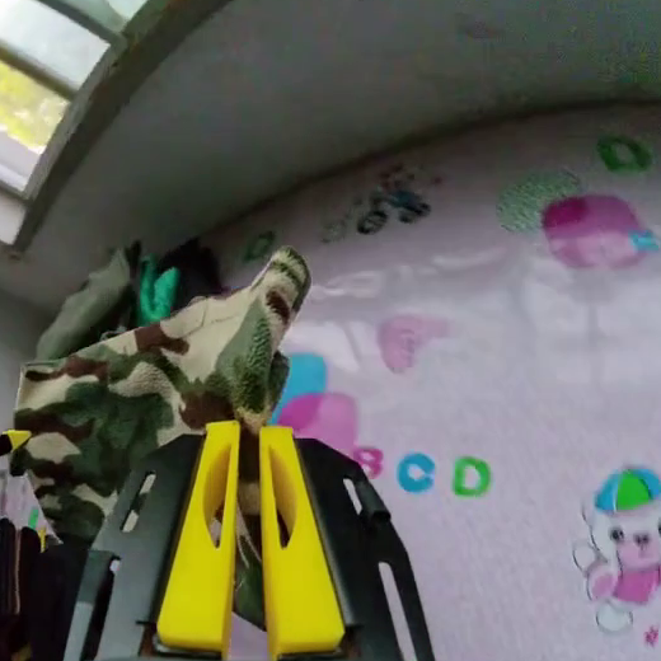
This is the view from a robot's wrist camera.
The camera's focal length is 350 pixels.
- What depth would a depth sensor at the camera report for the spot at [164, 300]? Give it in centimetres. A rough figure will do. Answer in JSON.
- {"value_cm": 72}
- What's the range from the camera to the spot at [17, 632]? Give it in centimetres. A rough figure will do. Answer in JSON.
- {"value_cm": 33}
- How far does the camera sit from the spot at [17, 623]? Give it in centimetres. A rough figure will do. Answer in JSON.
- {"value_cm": 34}
